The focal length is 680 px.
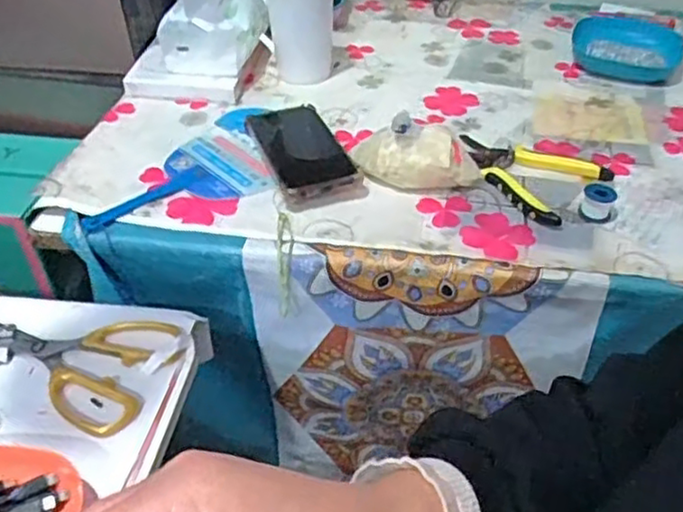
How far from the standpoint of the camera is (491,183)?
2.191 feet

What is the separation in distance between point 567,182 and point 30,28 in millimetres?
636

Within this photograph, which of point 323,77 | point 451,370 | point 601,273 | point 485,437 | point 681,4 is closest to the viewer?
point 485,437

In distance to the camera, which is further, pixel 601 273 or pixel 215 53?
pixel 215 53

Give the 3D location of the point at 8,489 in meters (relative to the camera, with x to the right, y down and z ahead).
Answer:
(-0.214, 0.150, 0.455)

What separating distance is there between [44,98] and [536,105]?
0.606m

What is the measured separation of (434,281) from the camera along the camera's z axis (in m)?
0.603

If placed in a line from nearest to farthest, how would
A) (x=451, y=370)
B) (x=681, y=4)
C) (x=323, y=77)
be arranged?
(x=451, y=370), (x=323, y=77), (x=681, y=4)

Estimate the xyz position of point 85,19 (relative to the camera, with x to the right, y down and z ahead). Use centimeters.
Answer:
(-29.3, -27.2, 80.6)

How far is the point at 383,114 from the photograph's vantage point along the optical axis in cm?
78.0

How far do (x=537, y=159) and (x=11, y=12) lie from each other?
61.8cm

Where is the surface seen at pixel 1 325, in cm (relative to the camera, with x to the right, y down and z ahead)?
(-27.3, 5.6, 57.0)

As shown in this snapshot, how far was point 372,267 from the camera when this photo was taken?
603 mm

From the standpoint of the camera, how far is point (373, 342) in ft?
2.198

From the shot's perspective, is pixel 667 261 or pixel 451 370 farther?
pixel 451 370

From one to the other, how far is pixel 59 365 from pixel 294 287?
20.3 centimetres

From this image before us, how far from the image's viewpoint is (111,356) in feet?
1.788

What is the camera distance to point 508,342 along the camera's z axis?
0.646m

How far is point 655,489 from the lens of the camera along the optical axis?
26.3 cm

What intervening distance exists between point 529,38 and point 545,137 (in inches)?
9.40

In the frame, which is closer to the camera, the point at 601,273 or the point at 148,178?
the point at 601,273

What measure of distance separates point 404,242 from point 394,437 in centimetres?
26.9

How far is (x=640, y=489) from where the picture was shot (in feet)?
0.874
